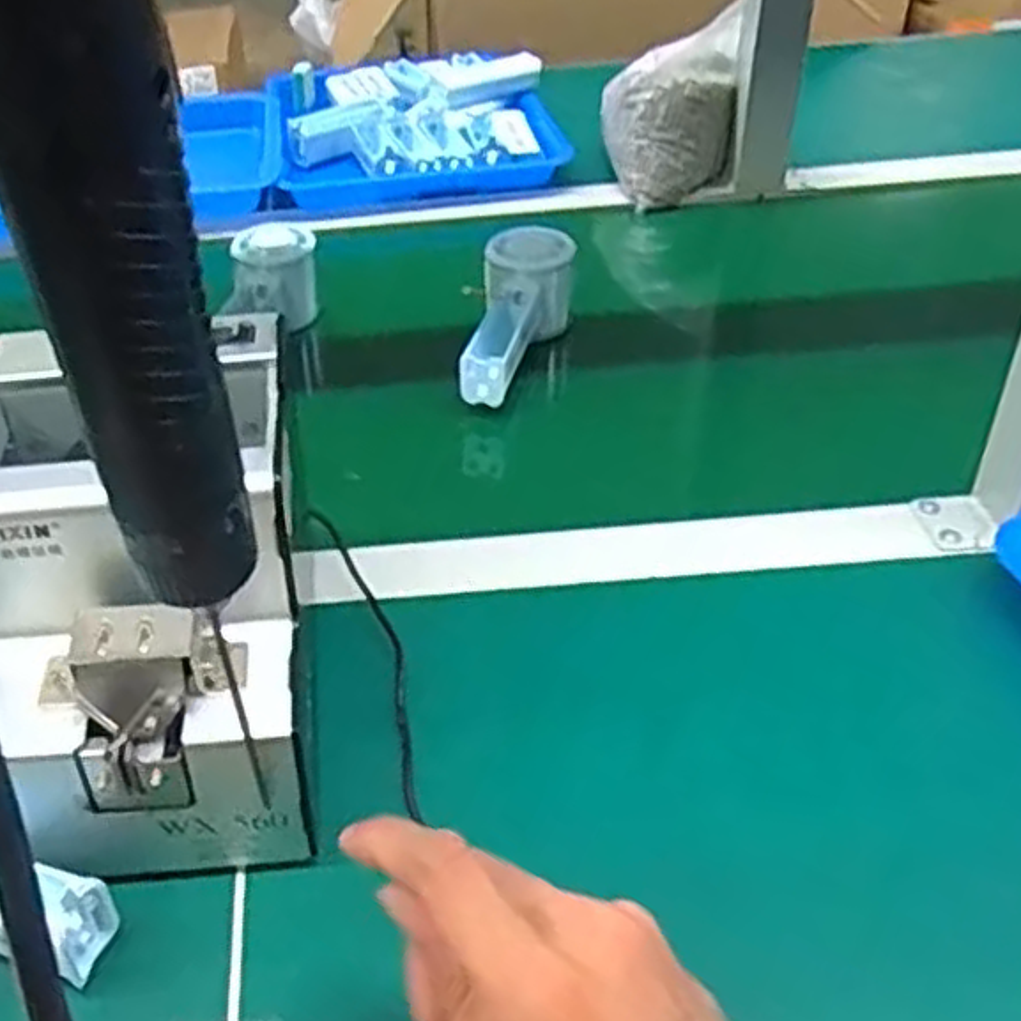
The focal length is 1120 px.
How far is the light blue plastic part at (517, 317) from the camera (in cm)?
71.9
